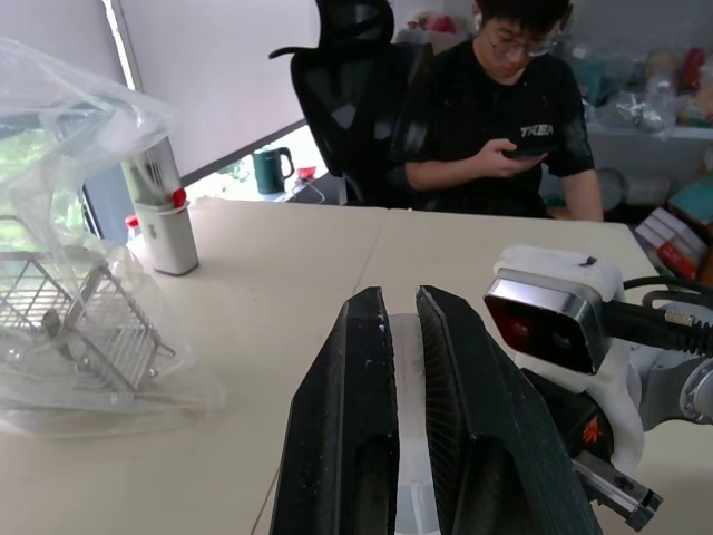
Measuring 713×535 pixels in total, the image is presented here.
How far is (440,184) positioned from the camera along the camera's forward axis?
3.709 feet

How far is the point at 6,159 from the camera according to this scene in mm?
297

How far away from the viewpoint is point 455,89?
1.06 meters

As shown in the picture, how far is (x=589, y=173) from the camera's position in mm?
1049

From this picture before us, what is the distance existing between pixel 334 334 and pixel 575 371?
134mm

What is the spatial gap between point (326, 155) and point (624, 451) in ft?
3.55

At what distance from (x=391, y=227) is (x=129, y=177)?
385 mm

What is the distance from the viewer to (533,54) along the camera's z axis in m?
0.95

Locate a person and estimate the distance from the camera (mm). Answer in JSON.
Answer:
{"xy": [502, 113], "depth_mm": 1056}

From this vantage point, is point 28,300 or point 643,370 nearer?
point 643,370

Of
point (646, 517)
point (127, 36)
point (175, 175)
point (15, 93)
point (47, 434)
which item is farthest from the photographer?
point (127, 36)

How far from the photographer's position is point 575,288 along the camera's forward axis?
15.5 cm

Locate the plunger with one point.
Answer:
[407,445]

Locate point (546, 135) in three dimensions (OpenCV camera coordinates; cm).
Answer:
(45.9, -32.8, 105.9)

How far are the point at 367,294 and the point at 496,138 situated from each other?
108.9 cm

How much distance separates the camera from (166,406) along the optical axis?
1.278 feet

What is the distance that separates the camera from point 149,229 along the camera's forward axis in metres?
0.57

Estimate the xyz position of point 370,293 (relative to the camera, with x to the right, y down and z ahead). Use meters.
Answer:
(0.003, 0.005, 0.095)

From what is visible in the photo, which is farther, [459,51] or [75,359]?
[459,51]
